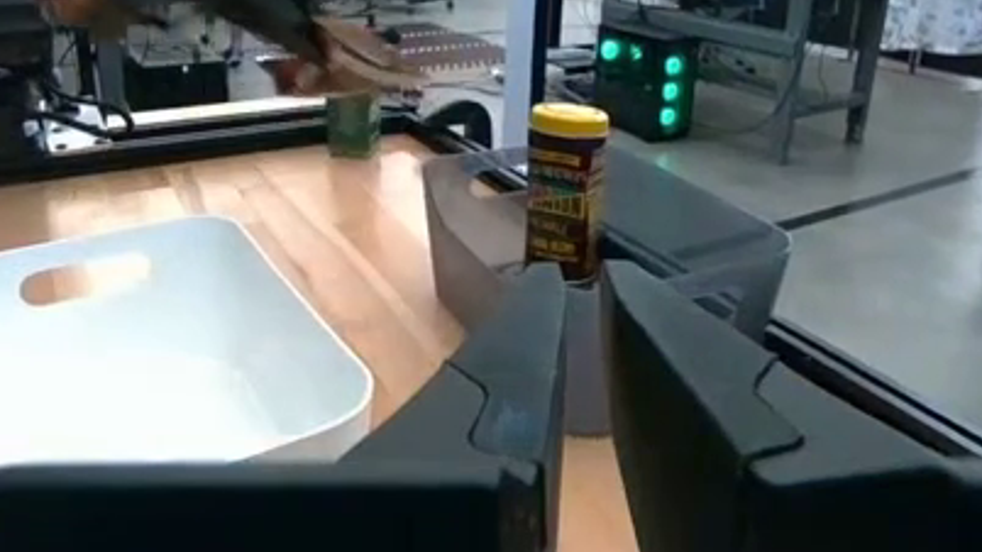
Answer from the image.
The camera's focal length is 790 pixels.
Should the end effector go left or right so it's aligned with the yellow-lidded jar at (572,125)?
1) right 2) left
1) right
Is the yellow-lidded jar still farther away than 190 mm along the line the tool tip is pointing?
1) No 2) Yes
2) Yes
